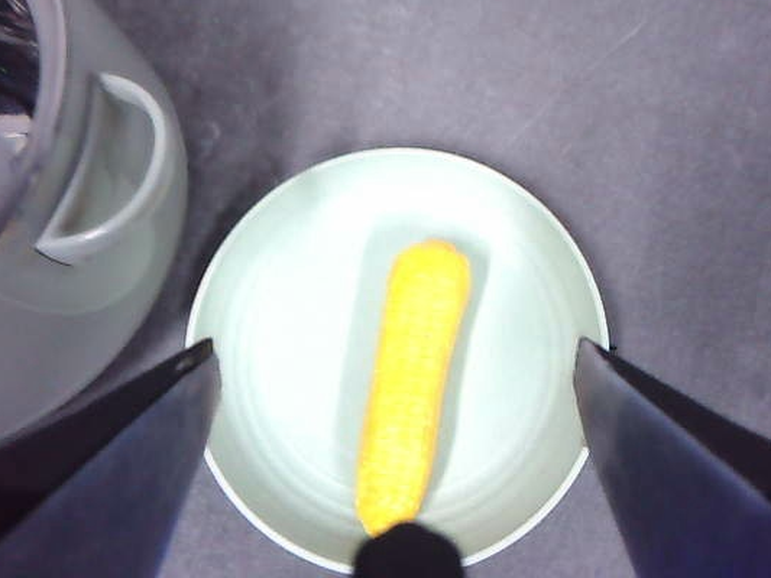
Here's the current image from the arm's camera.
Q1. What distance lies between the corn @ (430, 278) and the tips of the gripper in inches?
A1. Approx. 6.7 inches

